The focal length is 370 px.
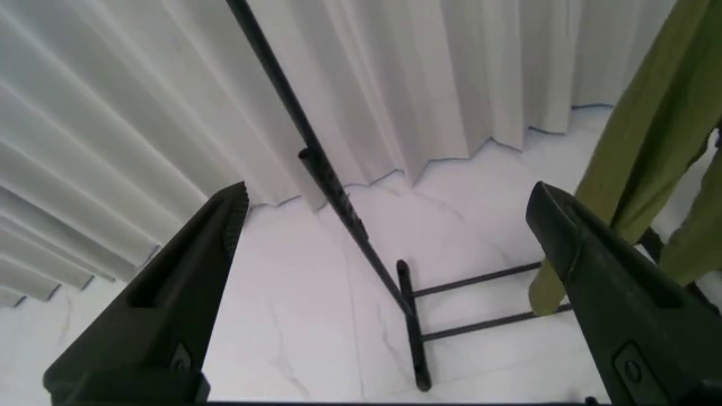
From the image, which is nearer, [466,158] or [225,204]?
[225,204]

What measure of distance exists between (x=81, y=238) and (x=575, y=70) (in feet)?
6.521

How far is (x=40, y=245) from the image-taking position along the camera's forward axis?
4.728ft

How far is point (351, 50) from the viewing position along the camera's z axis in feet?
3.600

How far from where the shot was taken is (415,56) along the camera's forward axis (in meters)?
1.146

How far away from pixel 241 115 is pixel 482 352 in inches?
40.82

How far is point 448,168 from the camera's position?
1.433 meters

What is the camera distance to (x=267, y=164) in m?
1.389

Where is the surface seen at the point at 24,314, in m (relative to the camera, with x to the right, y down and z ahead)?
(-1.579, 0.514, 1.689)

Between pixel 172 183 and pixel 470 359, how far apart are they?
3.904 feet

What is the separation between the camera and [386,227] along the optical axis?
53.53 inches

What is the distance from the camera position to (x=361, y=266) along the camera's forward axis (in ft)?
4.233

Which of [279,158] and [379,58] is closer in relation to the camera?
[379,58]

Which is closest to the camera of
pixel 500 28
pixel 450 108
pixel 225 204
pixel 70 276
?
pixel 225 204

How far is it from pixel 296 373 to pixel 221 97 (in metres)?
0.899

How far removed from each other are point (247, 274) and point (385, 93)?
85.8cm

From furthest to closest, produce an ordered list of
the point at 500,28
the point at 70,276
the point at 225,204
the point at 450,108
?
the point at 70,276 → the point at 450,108 → the point at 500,28 → the point at 225,204

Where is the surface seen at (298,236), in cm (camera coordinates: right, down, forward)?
(-24.5, 12.6, 146.4)

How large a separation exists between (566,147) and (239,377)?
4.579 feet

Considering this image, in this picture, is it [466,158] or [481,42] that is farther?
[466,158]

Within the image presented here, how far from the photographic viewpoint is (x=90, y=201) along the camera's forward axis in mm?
1354

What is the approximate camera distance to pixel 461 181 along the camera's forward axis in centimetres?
138.0

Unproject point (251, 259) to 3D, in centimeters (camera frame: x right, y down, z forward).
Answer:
(-43.7, 22.2, 146.6)
